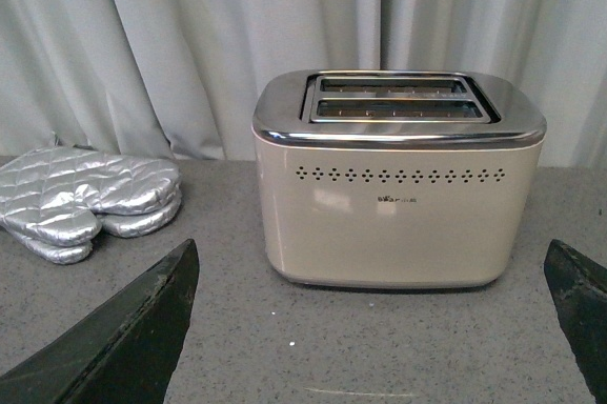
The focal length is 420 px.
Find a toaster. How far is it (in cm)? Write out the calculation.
Location: (395, 173)
Endpoints: (259, 179), (531, 179)
Size in pixels = 531 - 259 = 272 px
Physical size ≈ 22.6 cm
Depth = focal length × physical size / size in pixels = 420 × 22.6 / 272 = 34.9 cm
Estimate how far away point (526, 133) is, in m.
0.322
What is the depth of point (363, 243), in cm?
37.2
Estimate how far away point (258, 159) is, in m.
0.353
